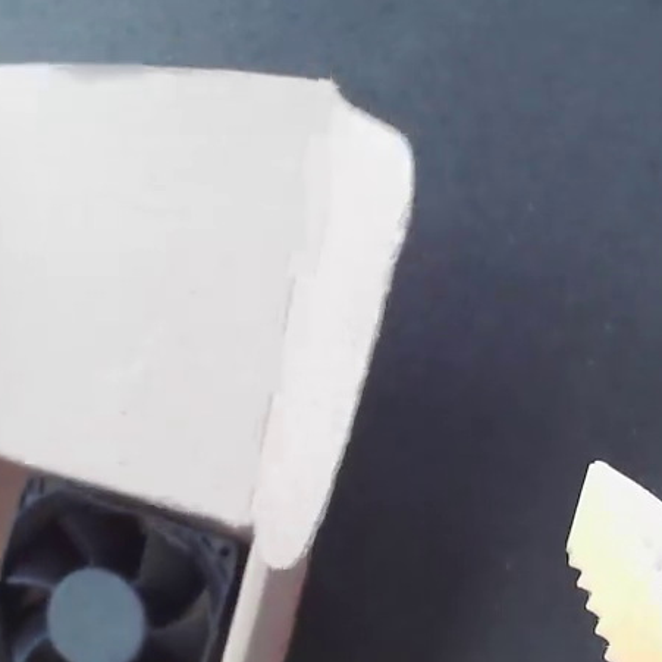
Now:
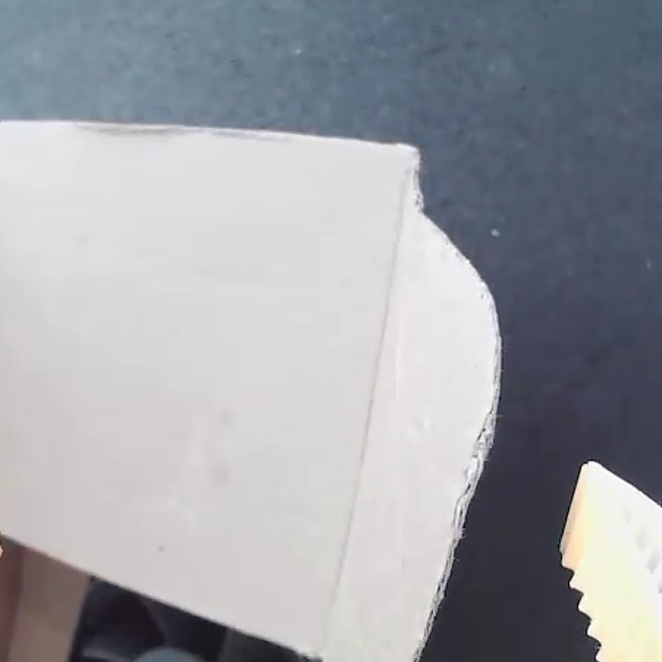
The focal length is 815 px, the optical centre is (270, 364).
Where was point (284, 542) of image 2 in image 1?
[221, 417]
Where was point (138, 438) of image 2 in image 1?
[91, 332]
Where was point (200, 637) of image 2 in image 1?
[122, 553]
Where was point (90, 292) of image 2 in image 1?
[55, 208]
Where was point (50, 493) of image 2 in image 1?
[3, 390]
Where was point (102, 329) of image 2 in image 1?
[64, 239]
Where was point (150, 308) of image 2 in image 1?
[109, 219]
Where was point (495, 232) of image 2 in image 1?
hidden
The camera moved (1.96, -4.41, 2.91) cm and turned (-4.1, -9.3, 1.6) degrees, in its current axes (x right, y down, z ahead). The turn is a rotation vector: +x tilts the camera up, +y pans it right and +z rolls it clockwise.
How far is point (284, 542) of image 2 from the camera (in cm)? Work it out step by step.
Match in image 1: (221, 417)
Lens distortion: small
With the camera's turn undone = (221, 417) rotated by (4.1, 9.3, -1.6) degrees = (354, 358)
Disparity in y = 358 - 542 = -184 px
Pixels from centre = 358 - 364 = -6 px
Depth = (focal length * move down - pixels from centre * move ahead) / disparity = (815 * (-4.41) - (-6) * 2.91) / (-184) = (-3594.15 - (-17.46)) / (-184) = -3576.69 / (-184) = 19.4 cm
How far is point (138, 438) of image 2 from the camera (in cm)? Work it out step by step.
Match in image 1: (91, 332)
Lens distortion: small
With the camera's turn undone = (91, 332) rotated by (4.1, 9.3, -1.6) degrees = (224, 278)
Disparity in y = 278 - 438 = -160 px
Pixels from centre = 278 - 364 = -86 px
Depth = (focal length * move down - pixels from centre * move ahead) / disparity = (815 * (-4.41) - (-86) * 2.91) / (-160) = (-3594.15 - (-250.26)) / (-160) = -3343.89 / (-160) = 20.9 cm
